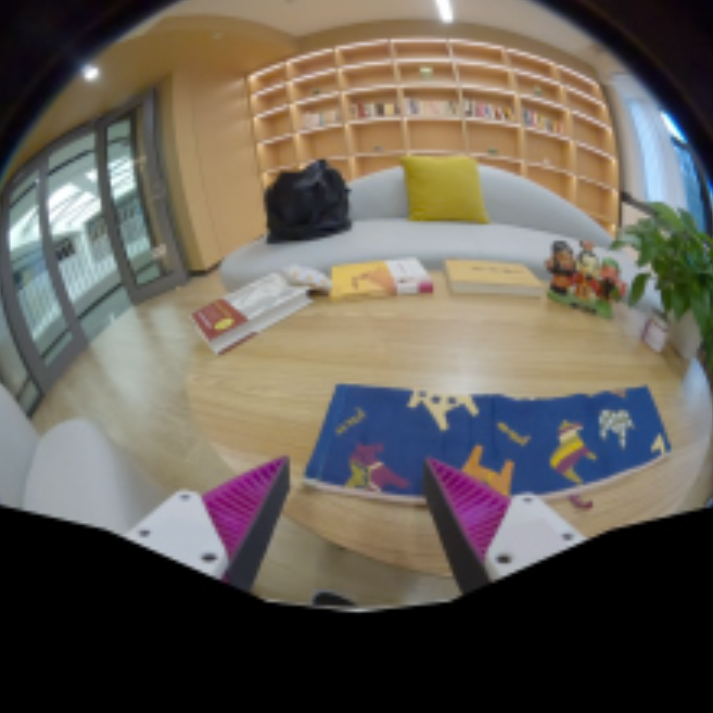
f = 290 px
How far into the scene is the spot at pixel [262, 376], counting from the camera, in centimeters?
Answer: 39.4
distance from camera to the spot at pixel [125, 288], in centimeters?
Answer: 198.3
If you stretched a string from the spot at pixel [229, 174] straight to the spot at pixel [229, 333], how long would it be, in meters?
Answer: 2.583
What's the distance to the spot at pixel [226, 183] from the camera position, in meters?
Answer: 2.118
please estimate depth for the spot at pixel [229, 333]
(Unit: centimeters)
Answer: 45.0
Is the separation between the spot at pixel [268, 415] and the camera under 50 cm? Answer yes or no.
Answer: Yes.
